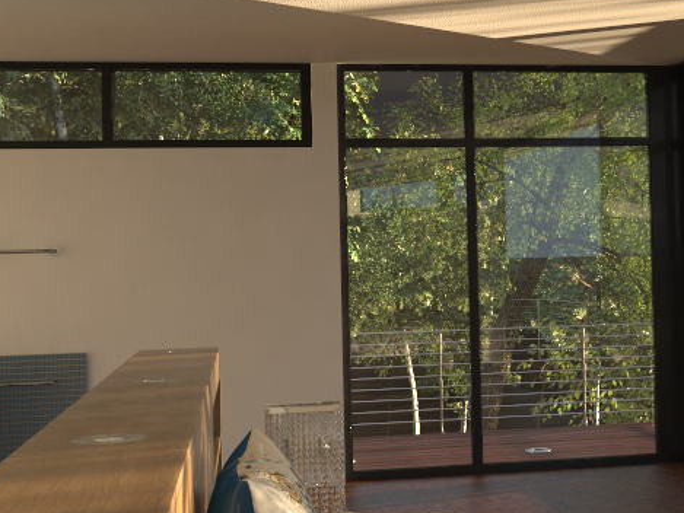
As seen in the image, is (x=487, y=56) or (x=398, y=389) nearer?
(x=487, y=56)

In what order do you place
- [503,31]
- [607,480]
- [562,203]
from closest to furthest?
[503,31] → [607,480] → [562,203]

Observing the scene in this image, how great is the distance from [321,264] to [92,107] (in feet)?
5.19

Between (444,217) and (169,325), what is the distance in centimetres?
172

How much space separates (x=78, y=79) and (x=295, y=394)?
2189mm

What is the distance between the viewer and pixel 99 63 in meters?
7.61

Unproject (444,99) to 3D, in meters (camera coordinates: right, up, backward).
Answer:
(0.62, 0.95, -7.79)

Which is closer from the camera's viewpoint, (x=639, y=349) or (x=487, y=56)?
(x=487, y=56)

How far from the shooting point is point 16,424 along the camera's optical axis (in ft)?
24.5

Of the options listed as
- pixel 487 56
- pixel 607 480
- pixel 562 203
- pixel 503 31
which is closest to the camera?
pixel 503 31

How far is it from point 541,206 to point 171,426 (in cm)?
539

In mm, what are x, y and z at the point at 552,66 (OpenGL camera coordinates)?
(1289, 1174, -7831)

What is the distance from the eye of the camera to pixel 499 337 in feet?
25.6

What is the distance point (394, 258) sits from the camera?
7.76 metres

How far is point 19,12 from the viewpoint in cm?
429

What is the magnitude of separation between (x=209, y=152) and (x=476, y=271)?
1.72 meters

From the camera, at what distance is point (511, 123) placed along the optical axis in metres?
7.82

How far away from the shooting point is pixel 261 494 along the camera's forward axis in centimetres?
263

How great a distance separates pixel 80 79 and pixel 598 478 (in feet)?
12.4

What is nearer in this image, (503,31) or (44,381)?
(503,31)

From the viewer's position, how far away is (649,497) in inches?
267

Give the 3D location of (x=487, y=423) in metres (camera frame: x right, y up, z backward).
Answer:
(0.88, -1.01, -7.80)

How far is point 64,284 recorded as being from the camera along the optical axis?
7.52 m
